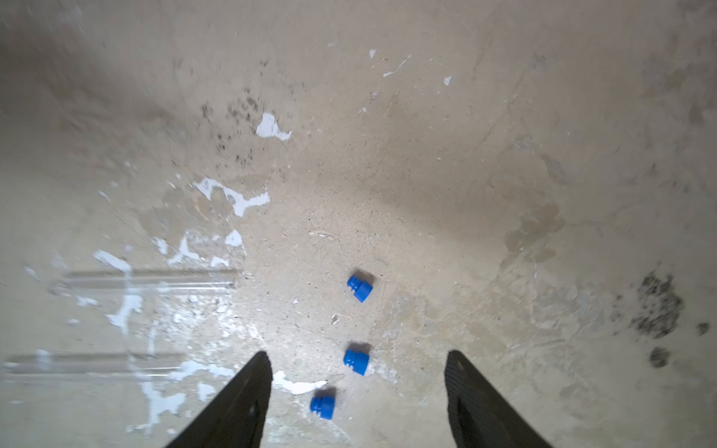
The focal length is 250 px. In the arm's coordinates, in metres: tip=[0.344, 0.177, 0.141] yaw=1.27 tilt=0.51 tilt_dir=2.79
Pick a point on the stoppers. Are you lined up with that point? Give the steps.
Stoppers: pixel (322, 405)
Going straight down, the gripper lands at: (354, 293)
Gap right in the image ≈ -0.026 m
Gap up in the image ≈ -0.088 m
Image right, in the arm's axes = (cos(yaw), sin(yaw)) = (cos(1.27), sin(1.27)) = (0.296, 0.955)
Image up, in the arm's axes = (-sin(yaw), cos(yaw)) = (-0.955, 0.296)
Move = gap right · image right + gap up · image up = -0.026 · (0.296, 0.955) + (-0.088) · (-0.955, 0.296) = (0.076, -0.051) m
New position = tip + move = (0.344, 0.177) + (0.076, -0.051) = (0.420, 0.126) m
Length of the move = √(0.076² + (-0.051)²) = 0.092 m
Lined up (within 0.02 m)? 0.092 ≥ 0.02, so no
